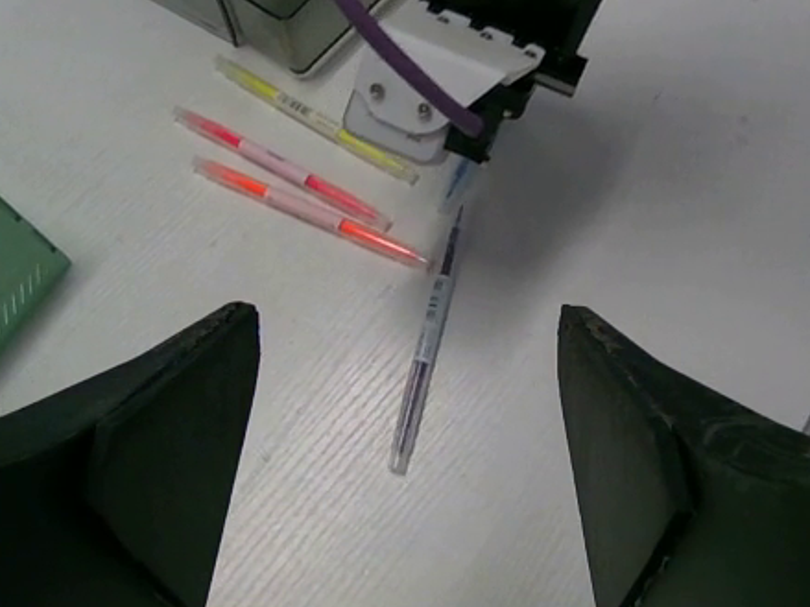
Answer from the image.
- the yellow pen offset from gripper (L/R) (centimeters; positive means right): -6.2
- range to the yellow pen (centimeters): 43.0
